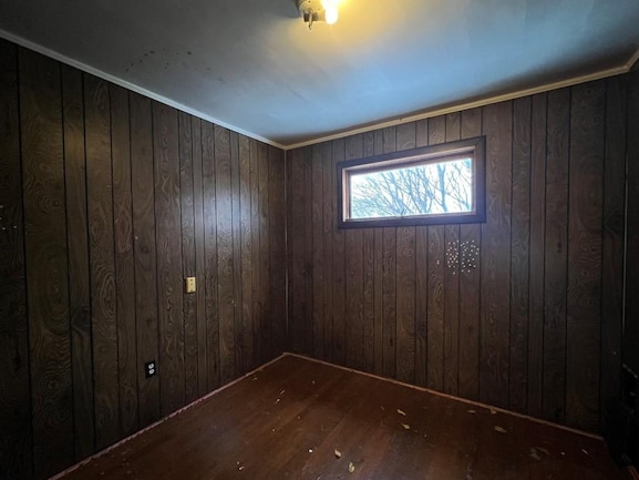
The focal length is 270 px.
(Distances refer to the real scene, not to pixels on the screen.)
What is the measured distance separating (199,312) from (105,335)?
0.61 m

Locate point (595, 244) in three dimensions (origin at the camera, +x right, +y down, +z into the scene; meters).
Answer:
(1.68, 0.03, 1.65)

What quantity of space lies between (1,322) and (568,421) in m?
3.21

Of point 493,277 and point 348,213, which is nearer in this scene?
point 493,277

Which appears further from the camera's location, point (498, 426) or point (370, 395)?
point (370, 395)

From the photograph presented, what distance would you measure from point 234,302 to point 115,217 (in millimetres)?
1108

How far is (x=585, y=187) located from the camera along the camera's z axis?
1678 mm

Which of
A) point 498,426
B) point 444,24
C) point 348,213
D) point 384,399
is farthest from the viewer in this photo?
point 348,213

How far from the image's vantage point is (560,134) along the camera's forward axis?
5.71 feet

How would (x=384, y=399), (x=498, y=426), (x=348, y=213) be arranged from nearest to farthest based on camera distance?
(x=498, y=426), (x=384, y=399), (x=348, y=213)

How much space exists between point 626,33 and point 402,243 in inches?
62.2

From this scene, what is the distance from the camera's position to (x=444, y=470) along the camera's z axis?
1.39m

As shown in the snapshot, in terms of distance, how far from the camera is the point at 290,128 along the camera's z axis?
246 cm

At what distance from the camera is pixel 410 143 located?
7.33 feet

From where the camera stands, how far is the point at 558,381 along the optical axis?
1.72 meters

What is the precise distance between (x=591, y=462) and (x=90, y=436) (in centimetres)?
279

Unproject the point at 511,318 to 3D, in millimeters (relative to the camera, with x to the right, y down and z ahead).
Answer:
(1337, 552, 1865)

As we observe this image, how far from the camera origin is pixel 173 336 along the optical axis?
6.31ft

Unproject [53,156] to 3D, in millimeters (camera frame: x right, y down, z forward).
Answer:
(-1390, -432, 1422)

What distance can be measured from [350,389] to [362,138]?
218 cm

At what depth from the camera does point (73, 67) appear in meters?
1.50

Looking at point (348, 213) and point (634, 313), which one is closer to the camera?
point (634, 313)

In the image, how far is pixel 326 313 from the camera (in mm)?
2661
